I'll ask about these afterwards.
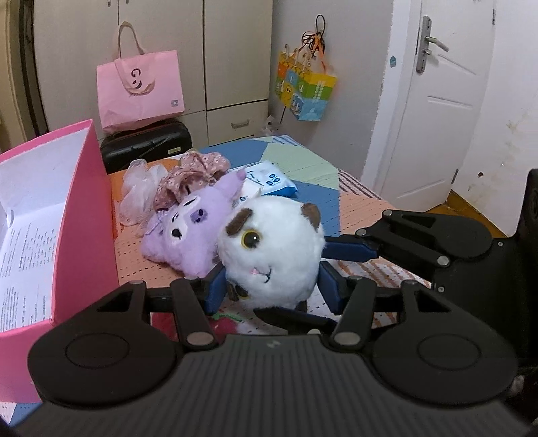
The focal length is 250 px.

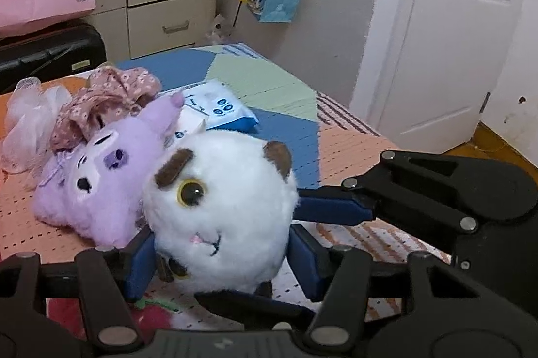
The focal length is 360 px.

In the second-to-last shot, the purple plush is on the left.
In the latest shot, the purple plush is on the left.
